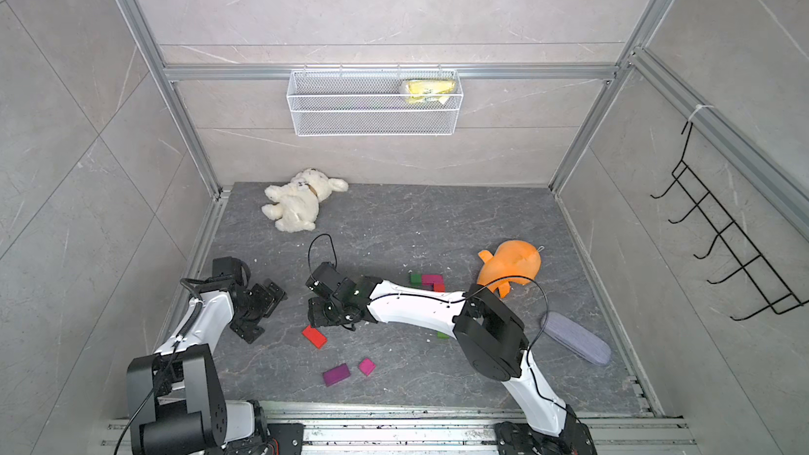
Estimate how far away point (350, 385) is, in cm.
82.9
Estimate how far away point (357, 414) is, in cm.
81.1
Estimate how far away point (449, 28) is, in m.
0.866
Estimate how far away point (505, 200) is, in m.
1.203
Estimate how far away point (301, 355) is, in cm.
87.5
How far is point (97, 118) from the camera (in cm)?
74.0
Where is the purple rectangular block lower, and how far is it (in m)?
(335, 374), 0.843 m
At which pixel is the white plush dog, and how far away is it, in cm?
(294, 206), 104.6 cm
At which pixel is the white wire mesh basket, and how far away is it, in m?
(356, 107), 0.902 m
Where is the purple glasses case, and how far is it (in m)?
(565, 330), 0.876 m
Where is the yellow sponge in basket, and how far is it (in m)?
(422, 90), 0.864 m
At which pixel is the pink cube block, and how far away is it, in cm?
(367, 366), 84.7 cm
